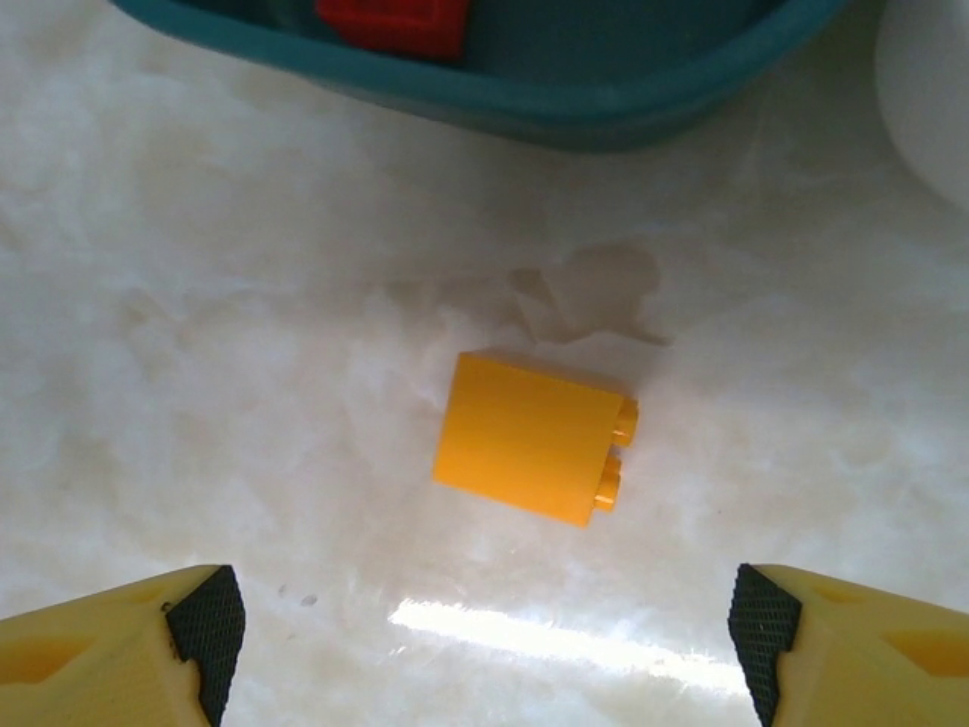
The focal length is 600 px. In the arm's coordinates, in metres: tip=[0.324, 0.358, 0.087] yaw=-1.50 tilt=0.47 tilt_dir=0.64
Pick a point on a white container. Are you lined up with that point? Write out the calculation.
White container: at (924, 41)
Going straight down, the gripper lands at: (538, 513)
Gap right in the picture ≈ 0.070 m
Gap up in the picture ≈ 0.091 m
Picture right, in the arm's axes = (cos(yaw), sin(yaw)) = (cos(-1.50), sin(-1.50)) = (0.071, -0.997)
Picture up, in the arm's axes = (-sin(yaw), cos(yaw)) = (0.997, 0.071)
Move = gap right × picture right + gap up × picture up = 0.070 × (0.071, -0.997) + 0.091 × (0.997, 0.071) = (0.096, -0.063) m
New position = tip + move = (0.324, 0.358) + (0.096, -0.063) = (0.420, 0.295) m
Length of the move = √(0.096² + (-0.063)²) = 0.115 m
Lined up (within 0.02 m)? 0.115 ≥ 0.02, so no
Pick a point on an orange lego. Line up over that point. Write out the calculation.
Orange lego: at (530, 435)
Going straight down, the gripper lands at: (538, 513)
Gap right in the picture ≈ -0.002 m
Gap up in the picture ≈ 0.018 m
Picture right, in the arm's axes = (cos(yaw), sin(yaw)) = (cos(-1.50), sin(-1.50)) = (0.071, -0.997)
Picture up, in the arm's axes = (-sin(yaw), cos(yaw)) = (0.997, 0.071)
Move = gap right × picture right + gap up × picture up = -0.002 × (0.071, -0.997) + 0.018 × (0.997, 0.071) = (0.018, 0.003) m
New position = tip + move = (0.324, 0.358) + (0.018, 0.003) = (0.342, 0.361) m
Length of the move = √(0.018² + 0.003²) = 0.018 m
Lined up already (within 0.02 m)? 0.018 < 0.02, so yes
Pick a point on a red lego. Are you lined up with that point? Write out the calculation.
Red lego: at (426, 29)
Going straight down, the gripper lands at: (538, 513)
Gap right in the picture ≈ -0.028 m
Gap up in the picture ≈ 0.114 m
Picture right, in the arm's axes = (cos(yaw), sin(yaw)) = (cos(-1.50), sin(-1.50)) = (0.071, -0.997)
Picture up, in the arm's axes = (-sin(yaw), cos(yaw)) = (0.997, 0.071)
Move = gap right × picture right + gap up × picture up = -0.028 × (0.071, -0.997) + 0.114 × (0.997, 0.071) = (0.112, 0.036) m
New position = tip + move = (0.324, 0.358) + (0.112, 0.036) = (0.436, 0.394) m
Length of the move = √(0.112² + 0.036²) = 0.118 m
Lined up (within 0.02 m)? 0.118 ≥ 0.02, so no
